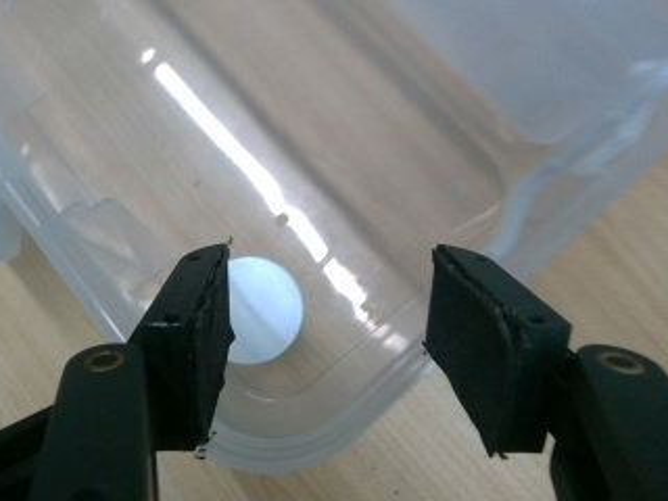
For the point at (153, 322) versus the bin wall located at (372, 403), closer to the camera is the point at (153, 322).
For the point at (236, 147) versus the point at (654, 449), closer to the camera is the point at (654, 449).
The point at (191, 30) sits 24.5 cm from the camera.
